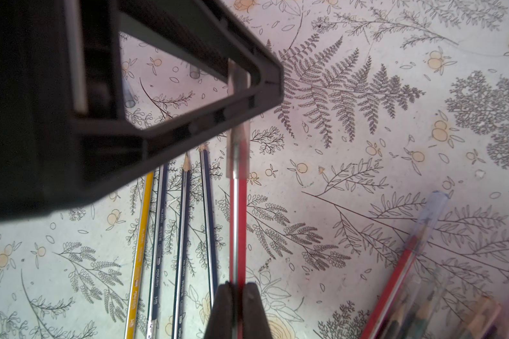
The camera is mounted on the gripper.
Tell me how much farther the gripper must advance to line up with the slim red pencil at (238, 227).
13 mm
Looking at this wrist-camera photo, should the end effector go up or down to be pointed right at the slim red pencil at (238, 227)?
Options: up | down
up
